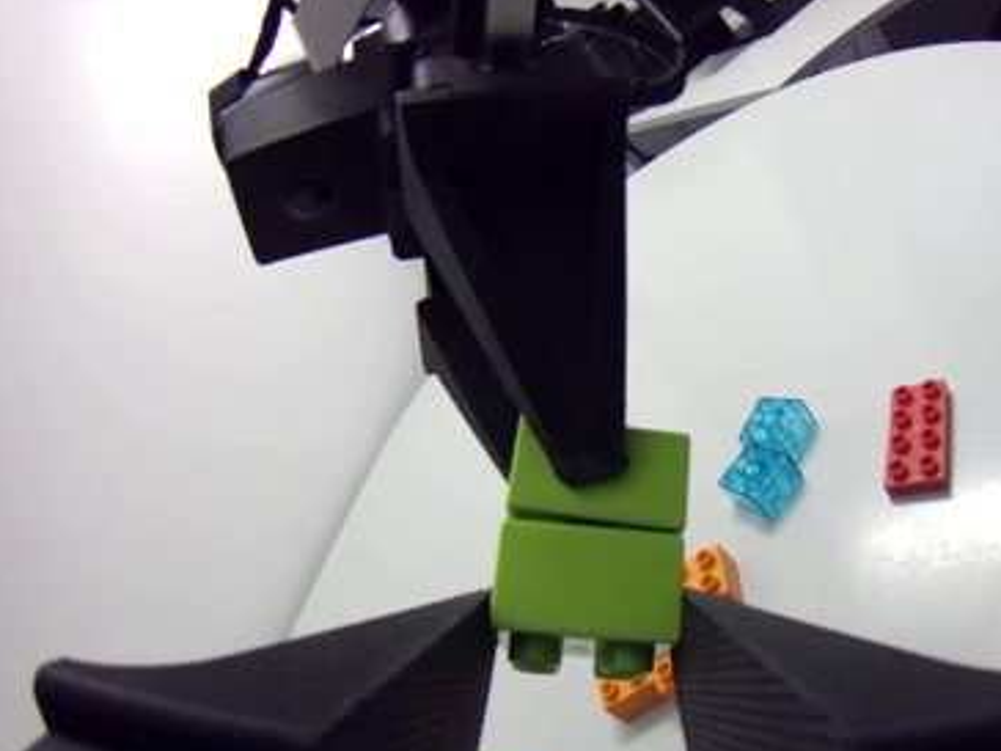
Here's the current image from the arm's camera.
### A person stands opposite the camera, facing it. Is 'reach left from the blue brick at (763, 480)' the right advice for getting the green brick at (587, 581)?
no

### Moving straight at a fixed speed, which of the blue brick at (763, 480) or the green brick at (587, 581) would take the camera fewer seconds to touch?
the green brick

